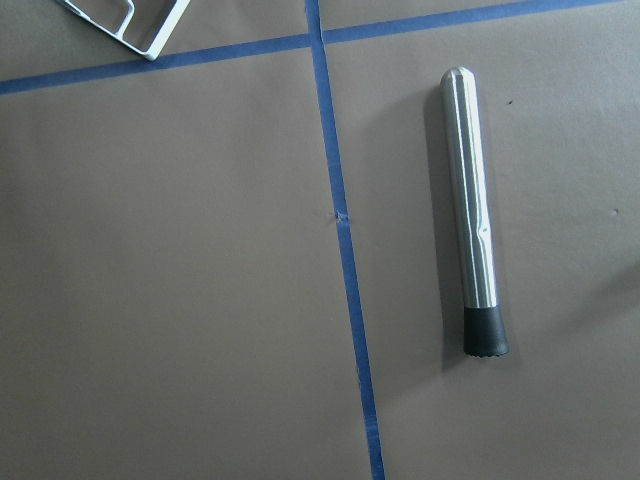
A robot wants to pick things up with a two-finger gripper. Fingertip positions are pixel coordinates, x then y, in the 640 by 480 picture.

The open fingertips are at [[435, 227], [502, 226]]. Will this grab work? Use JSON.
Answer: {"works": true}

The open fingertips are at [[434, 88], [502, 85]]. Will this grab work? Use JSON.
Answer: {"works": false, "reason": "off_balance"}

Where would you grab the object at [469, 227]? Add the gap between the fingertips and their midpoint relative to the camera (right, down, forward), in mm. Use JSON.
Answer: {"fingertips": [[437, 216], [497, 210]], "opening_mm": 45, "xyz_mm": [110, -22, 348]}

